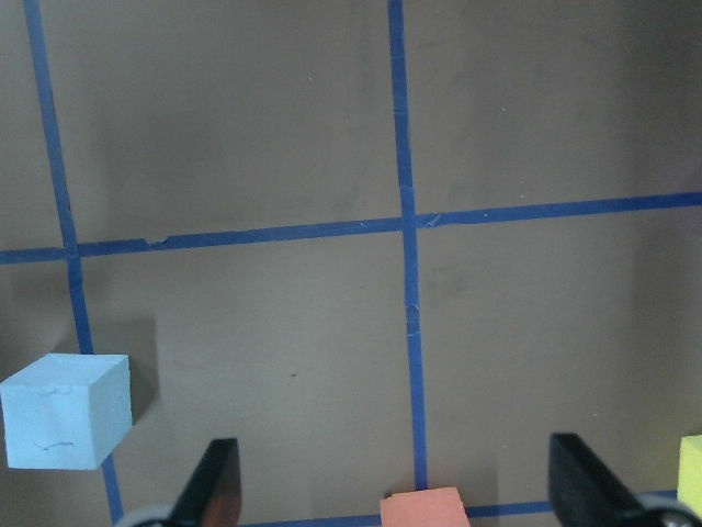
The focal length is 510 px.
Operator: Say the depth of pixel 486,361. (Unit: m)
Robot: 0.386 meters.
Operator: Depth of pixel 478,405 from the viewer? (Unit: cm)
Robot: 39.3 centimeters.
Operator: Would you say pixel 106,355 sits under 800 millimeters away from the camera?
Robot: Yes.
